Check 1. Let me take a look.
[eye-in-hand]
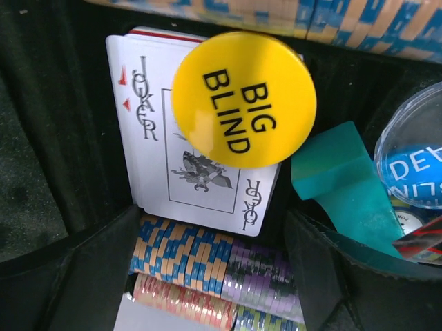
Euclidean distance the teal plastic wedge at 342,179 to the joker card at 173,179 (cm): 7
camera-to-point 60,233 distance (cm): 16
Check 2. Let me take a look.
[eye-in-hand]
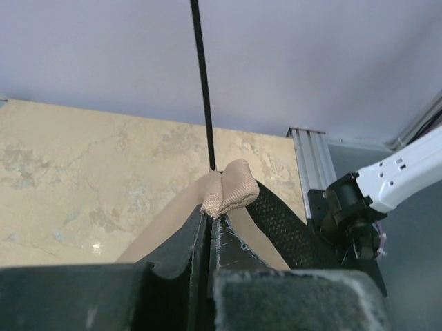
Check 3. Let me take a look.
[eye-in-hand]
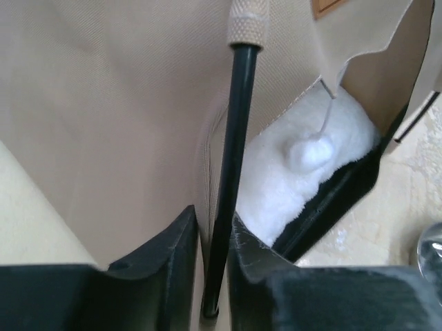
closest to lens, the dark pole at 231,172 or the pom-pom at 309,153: dark pole
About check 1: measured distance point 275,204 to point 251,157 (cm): 5
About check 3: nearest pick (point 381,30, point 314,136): point 381,30
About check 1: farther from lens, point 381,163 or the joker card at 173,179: joker card at 173,179
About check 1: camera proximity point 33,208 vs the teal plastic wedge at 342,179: teal plastic wedge at 342,179
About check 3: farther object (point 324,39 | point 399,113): point 399,113
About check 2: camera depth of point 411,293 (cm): 47
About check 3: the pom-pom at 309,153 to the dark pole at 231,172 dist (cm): 16
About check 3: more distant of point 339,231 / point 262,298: point 339,231
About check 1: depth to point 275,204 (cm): 13
